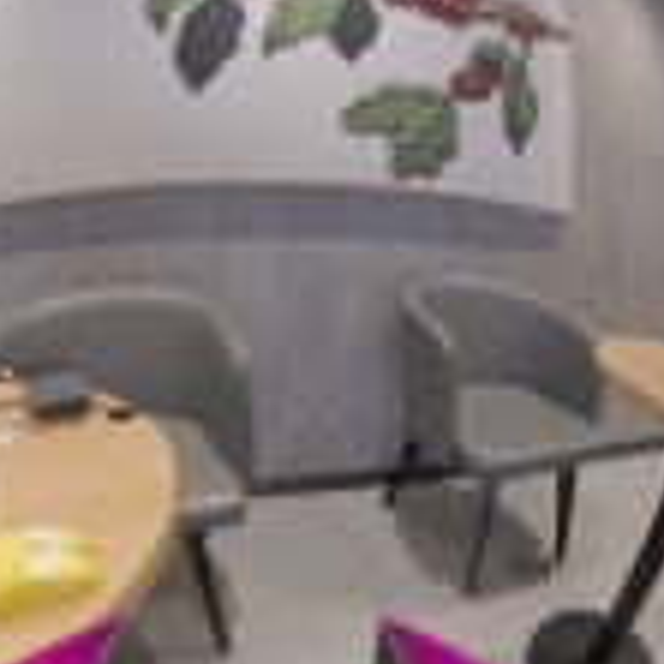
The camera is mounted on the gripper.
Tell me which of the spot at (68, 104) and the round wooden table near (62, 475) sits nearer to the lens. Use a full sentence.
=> Between the spot at (68, 104) and the round wooden table near (62, 475), the one closer to the camera is the round wooden table near (62, 475).
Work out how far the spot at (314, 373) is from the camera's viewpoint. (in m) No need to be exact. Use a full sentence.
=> The picture puts the spot at (314, 373) at a depth of 1.7 metres.
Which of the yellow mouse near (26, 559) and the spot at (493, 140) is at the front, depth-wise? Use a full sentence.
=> Between the spot at (493, 140) and the yellow mouse near (26, 559), the nearer to the camera turns out to be the yellow mouse near (26, 559).
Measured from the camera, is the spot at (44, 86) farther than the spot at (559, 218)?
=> no
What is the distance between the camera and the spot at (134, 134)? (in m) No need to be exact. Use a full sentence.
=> In camera coordinates, the spot at (134, 134) has a depth of 1.3 metres.
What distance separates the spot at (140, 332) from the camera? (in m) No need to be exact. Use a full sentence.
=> The depth at the spot at (140, 332) is 1.2 metres.
